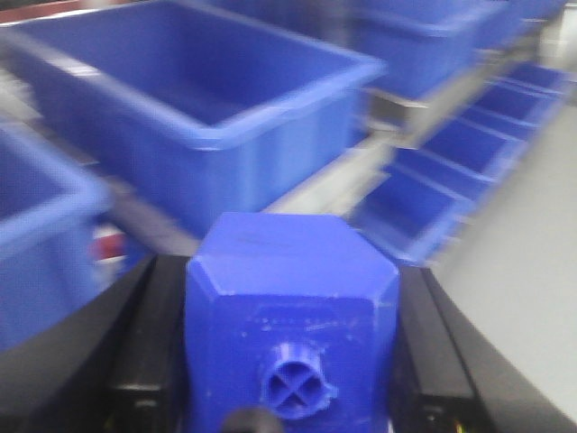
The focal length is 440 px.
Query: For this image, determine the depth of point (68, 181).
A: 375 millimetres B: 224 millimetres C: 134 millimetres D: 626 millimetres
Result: A
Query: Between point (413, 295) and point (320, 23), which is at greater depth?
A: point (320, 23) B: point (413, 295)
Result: A
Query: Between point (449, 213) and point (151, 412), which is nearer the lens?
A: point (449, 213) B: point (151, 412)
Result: B
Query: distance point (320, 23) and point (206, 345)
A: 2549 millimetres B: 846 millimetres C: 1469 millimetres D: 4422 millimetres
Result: B
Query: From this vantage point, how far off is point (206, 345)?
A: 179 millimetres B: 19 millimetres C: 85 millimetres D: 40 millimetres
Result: C
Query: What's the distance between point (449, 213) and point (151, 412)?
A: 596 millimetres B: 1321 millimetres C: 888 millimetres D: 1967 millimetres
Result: B
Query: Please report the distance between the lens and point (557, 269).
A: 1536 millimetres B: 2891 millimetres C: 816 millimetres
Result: A
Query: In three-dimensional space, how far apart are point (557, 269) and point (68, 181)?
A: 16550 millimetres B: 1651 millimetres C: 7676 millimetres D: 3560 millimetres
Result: B
